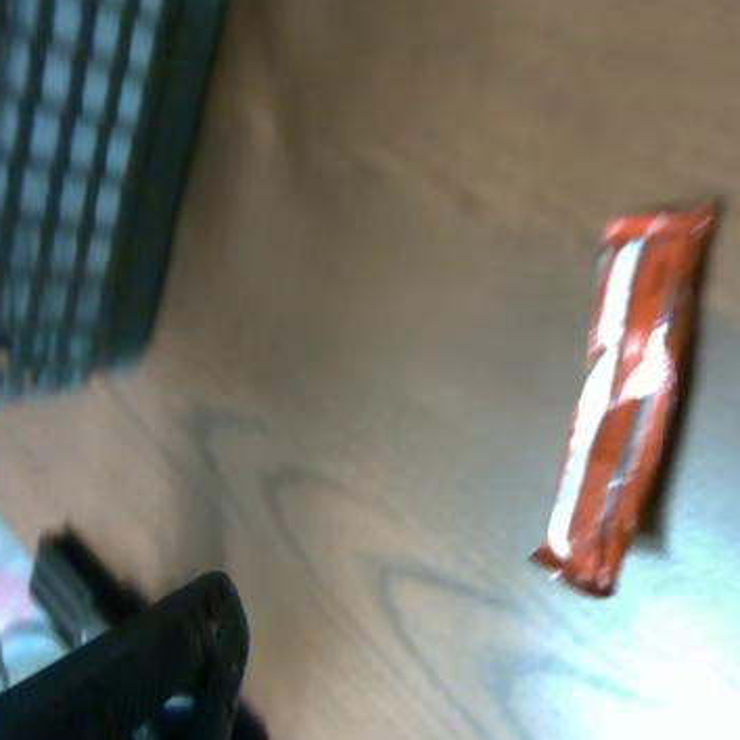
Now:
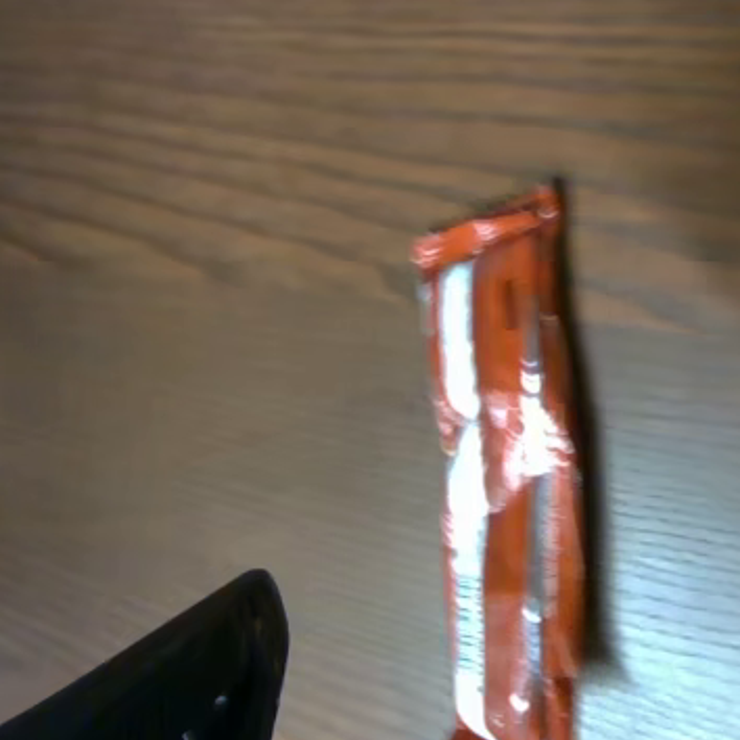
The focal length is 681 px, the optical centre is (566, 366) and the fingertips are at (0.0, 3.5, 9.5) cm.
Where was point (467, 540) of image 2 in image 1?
[586, 427]
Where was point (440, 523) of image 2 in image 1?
[570, 412]
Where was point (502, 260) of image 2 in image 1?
[662, 246]
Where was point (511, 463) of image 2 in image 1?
[630, 381]
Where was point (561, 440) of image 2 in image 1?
[668, 375]
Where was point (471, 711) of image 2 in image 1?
[557, 536]
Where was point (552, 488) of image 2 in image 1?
[653, 404]
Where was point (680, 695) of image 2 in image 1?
[695, 571]
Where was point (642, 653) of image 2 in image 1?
[678, 536]
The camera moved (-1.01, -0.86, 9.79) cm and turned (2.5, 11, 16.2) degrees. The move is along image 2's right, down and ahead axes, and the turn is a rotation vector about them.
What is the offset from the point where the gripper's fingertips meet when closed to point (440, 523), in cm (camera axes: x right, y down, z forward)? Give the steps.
In image 1: (570, 412)
Lens distortion: small
Without the rotation = (570, 412) rotated by (-2.5, -11, -16.2) degrees = (457, 458)
Parallax in y = 458 - 523 = -65 px
Pixels from centre = 458 - 366 = 92 px
Depth = (focal length × move down - pixels from centre × move ahead) / parallax = (681 × (-0.86) - 92 × 9.79) / (-65) = (-585.66 - 900.68) / (-65) = -1486.34 / (-65) = 22.9 cm
Right of the camera = (x - centre x) × depth / focal length = (440 - 566) × 22.9 / 681 = -4.2 cm
Down from the camera = (y - centre y) × depth / focal length = (523 - 366) × 22.9 / 681 = 5.3 cm
Offset = (right, down, depth) - fingertips = (-4.2, 5.3, 22.9) - (0.0, 3.5, 9.5) = (-4.2, 1.8, 13.4) cm
If I closed now, would that point be between the fingertips? no
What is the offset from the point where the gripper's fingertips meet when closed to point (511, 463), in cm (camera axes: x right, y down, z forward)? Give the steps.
In image 1: (630, 381)
Lens distortion: small
Without the rotation = (630, 381) rotated by (-2.5, -11, -16.2) degrees = (506, 410)
Parallax in y = 410 - 463 = -53 px
Pixels from centre = 410 - 366 = 44 px
Depth = (focal length × move down - pixels from centre × move ahead) / parallax = (681 × (-0.86) - 44 × 9.79) / (-53) = (-585.66 - 430.76) / (-53) = -1016.42 / (-53) = 19.2 cm
Right of the camera = (x - centre x) × depth / focal length = (511 - 566) × 19.2 / 681 = -1.6 cm
Down from the camera = (y - centre y) × depth / focal length = (463 - 366) × 19.2 / 681 = 2.7 cm
Offset = (right, down, depth) - fingertips = (-1.6, 2.7, 19.2) - (0.0, 3.5, 9.5) = (-1.6, -0.8, 9.7) cm
If I closed now, would that point be between the fingertips? no
